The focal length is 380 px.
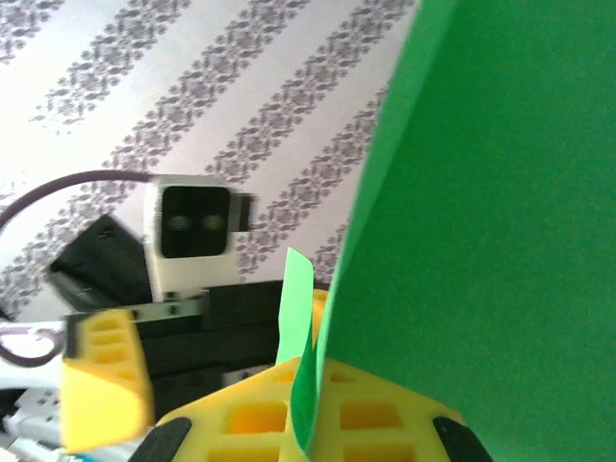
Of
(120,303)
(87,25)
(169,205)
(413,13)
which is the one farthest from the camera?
(413,13)

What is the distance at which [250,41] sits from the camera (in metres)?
0.664

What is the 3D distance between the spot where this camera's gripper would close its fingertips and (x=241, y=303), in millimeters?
132

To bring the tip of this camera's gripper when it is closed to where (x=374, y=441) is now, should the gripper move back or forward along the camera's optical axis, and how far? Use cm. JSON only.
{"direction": "back", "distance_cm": 3.5}

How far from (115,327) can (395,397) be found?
135mm

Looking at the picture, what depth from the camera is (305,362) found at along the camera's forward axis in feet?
0.281

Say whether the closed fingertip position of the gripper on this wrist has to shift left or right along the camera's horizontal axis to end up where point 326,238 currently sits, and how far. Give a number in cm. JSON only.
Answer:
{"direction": "right", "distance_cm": 3.6}

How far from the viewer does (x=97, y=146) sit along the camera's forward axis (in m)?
0.656

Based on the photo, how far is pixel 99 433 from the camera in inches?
5.02

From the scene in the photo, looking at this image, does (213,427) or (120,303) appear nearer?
(213,427)

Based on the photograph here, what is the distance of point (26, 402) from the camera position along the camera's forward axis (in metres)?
0.424

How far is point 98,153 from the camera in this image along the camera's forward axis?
658 millimetres

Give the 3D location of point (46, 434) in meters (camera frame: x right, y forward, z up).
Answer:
(-0.299, 0.428, -0.228)

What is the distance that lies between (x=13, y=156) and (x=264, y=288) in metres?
0.643

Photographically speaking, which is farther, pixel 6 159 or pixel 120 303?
pixel 6 159

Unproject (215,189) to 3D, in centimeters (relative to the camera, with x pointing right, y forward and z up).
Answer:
(-5.1, 20.6, 2.5)

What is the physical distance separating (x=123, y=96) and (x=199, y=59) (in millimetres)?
146

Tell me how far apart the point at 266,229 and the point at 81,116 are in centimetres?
37.3

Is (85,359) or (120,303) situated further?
(120,303)

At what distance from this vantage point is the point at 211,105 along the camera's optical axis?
2.210ft

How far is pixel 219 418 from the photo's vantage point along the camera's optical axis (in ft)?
0.214

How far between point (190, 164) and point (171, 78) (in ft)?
0.490

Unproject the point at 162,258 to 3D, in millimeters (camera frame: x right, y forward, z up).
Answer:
(-79, 205, -13)

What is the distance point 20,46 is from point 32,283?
0.396m

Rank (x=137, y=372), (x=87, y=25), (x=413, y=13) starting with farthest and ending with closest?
(x=413, y=13)
(x=87, y=25)
(x=137, y=372)

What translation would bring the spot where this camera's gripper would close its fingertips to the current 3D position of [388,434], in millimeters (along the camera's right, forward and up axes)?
(12, -33, 4)

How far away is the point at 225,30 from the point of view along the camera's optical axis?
25.74 inches
